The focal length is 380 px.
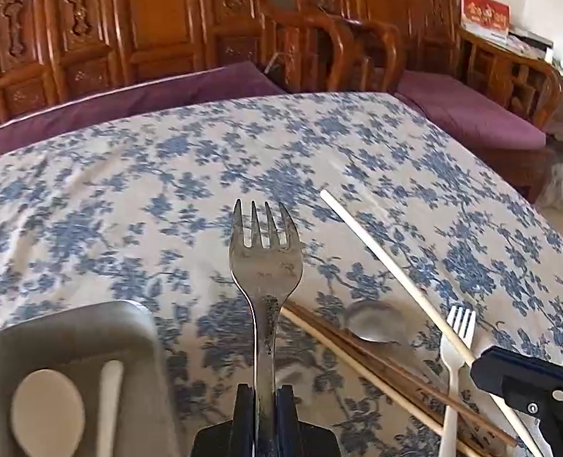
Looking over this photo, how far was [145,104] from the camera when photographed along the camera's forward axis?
932 mm

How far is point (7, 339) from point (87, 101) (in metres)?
1.000

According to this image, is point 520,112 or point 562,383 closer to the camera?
point 562,383

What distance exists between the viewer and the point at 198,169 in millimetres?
443

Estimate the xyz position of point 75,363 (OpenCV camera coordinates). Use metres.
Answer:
(-0.146, 0.090, 0.226)

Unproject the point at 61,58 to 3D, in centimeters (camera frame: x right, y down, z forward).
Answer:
(-67.7, -58.3, 97.4)

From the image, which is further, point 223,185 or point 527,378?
point 223,185

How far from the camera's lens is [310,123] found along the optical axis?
0.562 m

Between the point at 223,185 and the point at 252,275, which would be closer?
the point at 252,275

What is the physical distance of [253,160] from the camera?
1.522 ft

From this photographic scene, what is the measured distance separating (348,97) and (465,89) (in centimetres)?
79.6

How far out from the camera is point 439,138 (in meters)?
0.569

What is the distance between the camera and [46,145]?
0.517 meters

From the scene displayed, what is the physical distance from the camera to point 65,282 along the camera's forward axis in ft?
0.972

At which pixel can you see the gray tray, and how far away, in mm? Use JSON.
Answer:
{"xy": [69, 327], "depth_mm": 212}

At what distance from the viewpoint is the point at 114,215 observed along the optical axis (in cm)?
37.2

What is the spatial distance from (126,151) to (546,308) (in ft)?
1.753

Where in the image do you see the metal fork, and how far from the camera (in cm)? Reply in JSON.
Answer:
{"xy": [266, 277], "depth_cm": 13.8}

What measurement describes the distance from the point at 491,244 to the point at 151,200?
37.1 cm
